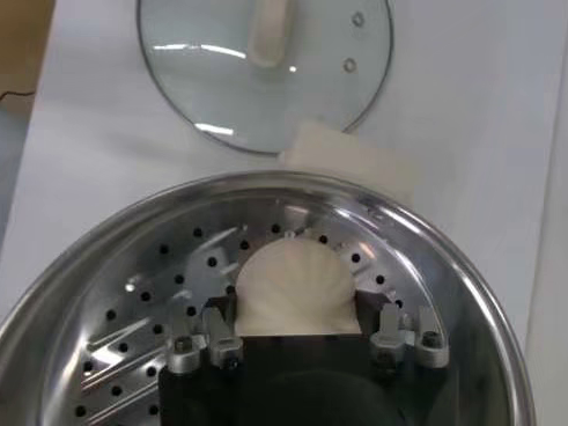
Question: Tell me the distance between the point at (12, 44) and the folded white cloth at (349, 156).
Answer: About 127.2 centimetres, straight-line.

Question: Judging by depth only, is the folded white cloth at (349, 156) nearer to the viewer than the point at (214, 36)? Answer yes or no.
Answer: Yes

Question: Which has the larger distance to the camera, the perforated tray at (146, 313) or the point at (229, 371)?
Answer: The perforated tray at (146, 313) lies farther out.

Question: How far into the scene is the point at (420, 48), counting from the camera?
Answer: It's about 45.4 centimetres away.

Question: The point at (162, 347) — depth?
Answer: Close to 25.3 centimetres.

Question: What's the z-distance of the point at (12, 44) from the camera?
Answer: Somewhere near 109.6 centimetres.

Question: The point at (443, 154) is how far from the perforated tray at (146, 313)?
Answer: My estimate is 37.2 centimetres.

